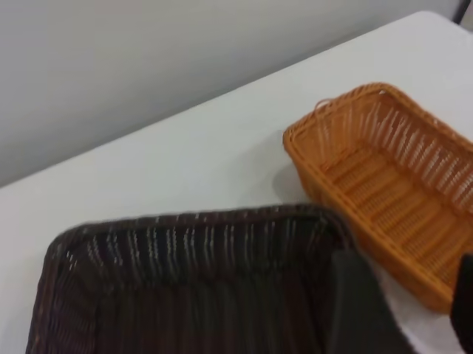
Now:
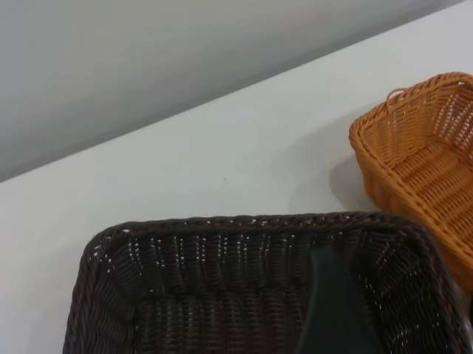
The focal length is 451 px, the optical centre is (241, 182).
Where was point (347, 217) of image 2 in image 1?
[277, 209]
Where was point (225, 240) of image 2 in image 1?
[174, 235]
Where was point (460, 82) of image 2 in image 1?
[381, 91]
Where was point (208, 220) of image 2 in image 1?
[157, 219]
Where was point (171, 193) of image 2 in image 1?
[130, 202]
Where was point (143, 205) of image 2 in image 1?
[104, 213]
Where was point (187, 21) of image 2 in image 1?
[137, 48]
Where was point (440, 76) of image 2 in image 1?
[362, 86]
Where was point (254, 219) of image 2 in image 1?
[197, 215]
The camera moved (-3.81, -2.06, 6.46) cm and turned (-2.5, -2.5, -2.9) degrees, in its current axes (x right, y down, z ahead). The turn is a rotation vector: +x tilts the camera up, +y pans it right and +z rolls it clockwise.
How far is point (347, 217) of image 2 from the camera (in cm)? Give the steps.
Match in image 1: (277, 209)
Lens distortion: small
Without the rotation = (277, 209) rotated by (2.5, 2.5, 2.9) degrees = (296, 192)
Parallax in x = 296 - 347 = -51 px
Pixels from centre = 296 - 241 = 55 px
Depth = (focal length * move right - pixels from centre * move ahead) / parallax = (451 * (-3.81) - 55 * 6.46) / (-51) = (-1718.31 - 355.3) / (-51) = -2073.61 / (-51) = 40.7 cm
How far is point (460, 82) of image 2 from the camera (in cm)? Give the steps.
Match in image 1: (381, 91)
Lens distortion: small
Without the rotation = (381, 91) rotated by (2.5, 2.5, 2.9) degrees = (409, 77)
Parallax in x = 409 - 460 = -51 px
Pixels from centre = 409 - 241 = 168 px
Depth = (focal length * move right - pixels from centre * move ahead) / parallax = (451 * (-3.81) - 168 * 6.46) / (-51) = (-1718.31 - 1085.28) / (-51) = -2803.59 / (-51) = 55.0 cm
